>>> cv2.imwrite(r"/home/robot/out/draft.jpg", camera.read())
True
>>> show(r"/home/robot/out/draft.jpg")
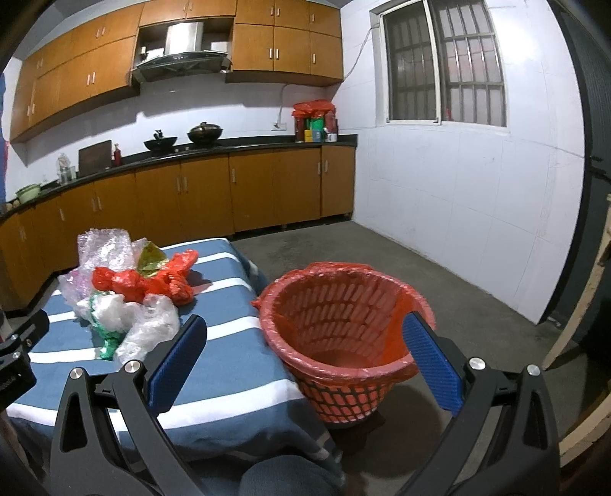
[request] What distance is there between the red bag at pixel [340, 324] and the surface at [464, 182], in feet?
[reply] It's about 4 ft.
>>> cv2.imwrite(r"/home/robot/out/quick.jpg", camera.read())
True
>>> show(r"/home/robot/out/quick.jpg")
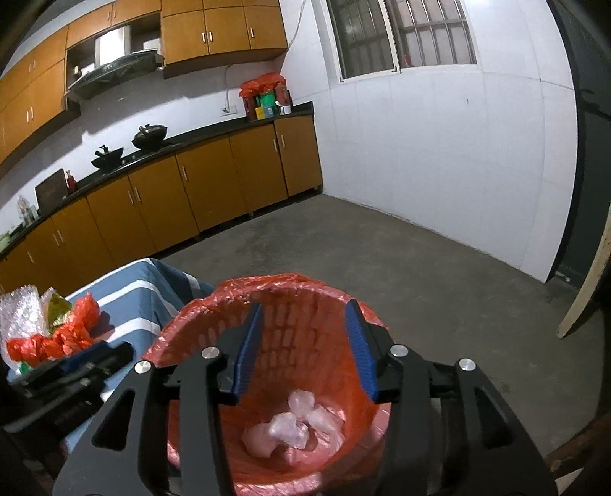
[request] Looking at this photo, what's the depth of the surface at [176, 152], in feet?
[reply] Maybe 5 ft.
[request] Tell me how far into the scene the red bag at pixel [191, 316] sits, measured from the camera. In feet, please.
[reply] Somewhere near 1 ft.
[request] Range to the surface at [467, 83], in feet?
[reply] Estimated at 2 ft.
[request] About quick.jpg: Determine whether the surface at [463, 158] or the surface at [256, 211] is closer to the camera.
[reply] The surface at [463, 158] is nearer the lens.
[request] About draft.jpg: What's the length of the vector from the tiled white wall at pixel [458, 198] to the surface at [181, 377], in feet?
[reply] Best guess: 5 ft.
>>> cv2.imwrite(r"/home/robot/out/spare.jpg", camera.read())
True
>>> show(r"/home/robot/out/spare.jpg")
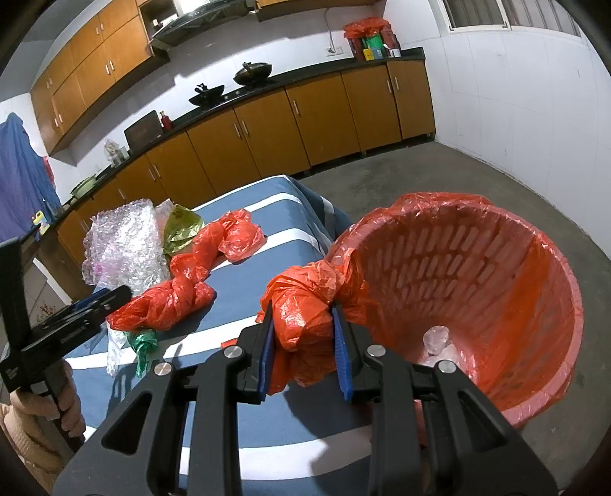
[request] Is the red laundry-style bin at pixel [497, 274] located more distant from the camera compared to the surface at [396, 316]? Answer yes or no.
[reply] no
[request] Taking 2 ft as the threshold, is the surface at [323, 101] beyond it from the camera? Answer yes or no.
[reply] yes
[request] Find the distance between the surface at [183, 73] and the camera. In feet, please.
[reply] Close to 5 ft.
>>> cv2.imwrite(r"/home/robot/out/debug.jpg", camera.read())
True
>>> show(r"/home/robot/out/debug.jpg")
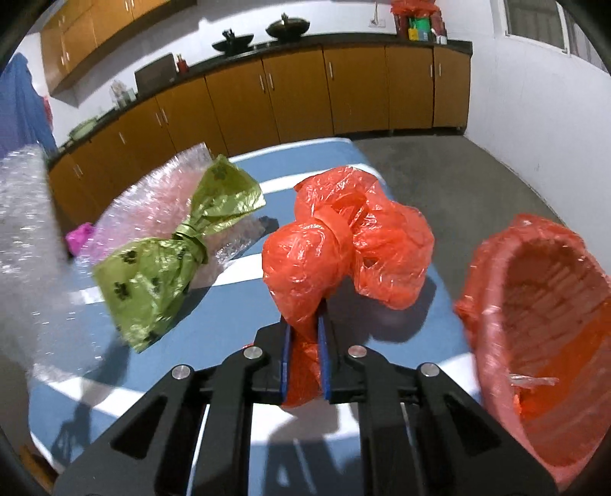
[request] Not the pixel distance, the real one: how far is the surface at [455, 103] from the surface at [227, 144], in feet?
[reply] I get 6 ft.
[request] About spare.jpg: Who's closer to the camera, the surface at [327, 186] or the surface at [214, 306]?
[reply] The surface at [214, 306].
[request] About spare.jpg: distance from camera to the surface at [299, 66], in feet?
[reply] I'd estimate 5 ft.
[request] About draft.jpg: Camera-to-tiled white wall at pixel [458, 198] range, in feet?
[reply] Its depth is about 4 ft.
